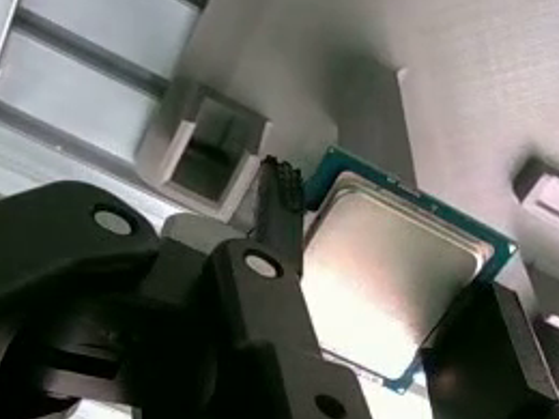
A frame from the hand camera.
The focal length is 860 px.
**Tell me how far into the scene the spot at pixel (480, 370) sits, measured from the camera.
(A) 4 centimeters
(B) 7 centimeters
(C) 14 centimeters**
C

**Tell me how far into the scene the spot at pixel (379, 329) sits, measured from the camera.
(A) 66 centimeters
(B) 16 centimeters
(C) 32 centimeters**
B

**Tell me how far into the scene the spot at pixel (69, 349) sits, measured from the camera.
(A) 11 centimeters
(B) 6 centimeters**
A

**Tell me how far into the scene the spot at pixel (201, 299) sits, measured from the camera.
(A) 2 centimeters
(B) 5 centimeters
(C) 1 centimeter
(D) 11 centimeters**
D

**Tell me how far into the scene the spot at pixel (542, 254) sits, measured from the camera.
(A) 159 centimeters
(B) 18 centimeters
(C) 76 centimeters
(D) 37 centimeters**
D

